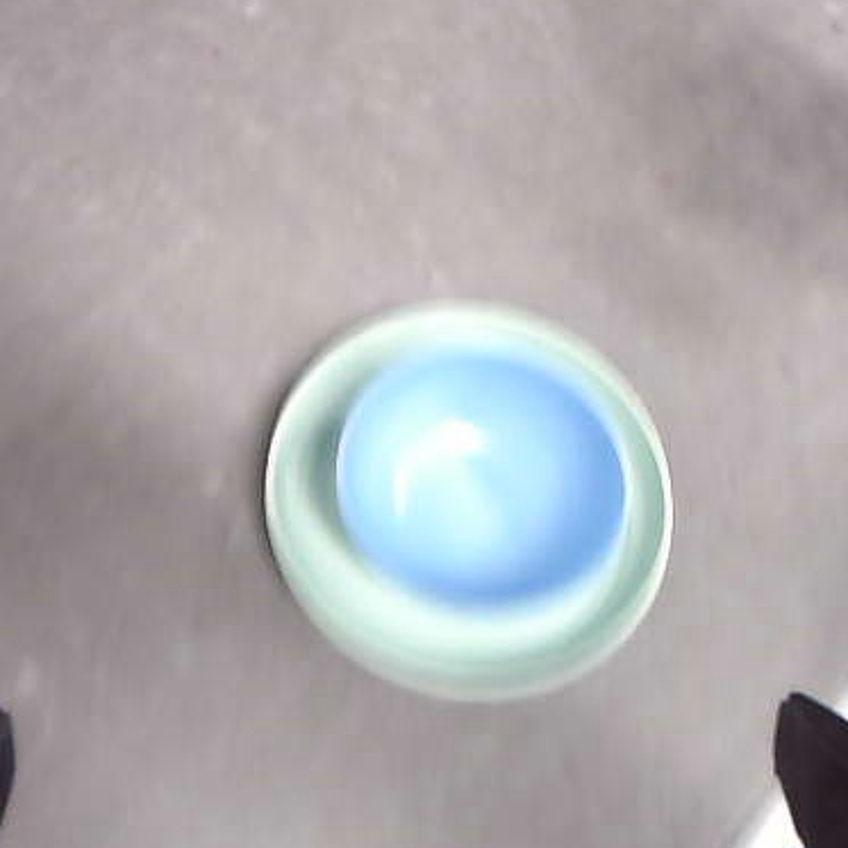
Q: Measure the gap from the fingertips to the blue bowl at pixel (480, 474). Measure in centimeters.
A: ~40.8cm
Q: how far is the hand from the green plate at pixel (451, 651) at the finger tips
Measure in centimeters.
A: ~37.0cm
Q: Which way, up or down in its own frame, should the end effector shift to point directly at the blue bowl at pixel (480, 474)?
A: down
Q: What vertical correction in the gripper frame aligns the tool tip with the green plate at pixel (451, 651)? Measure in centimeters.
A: down by 17.6cm
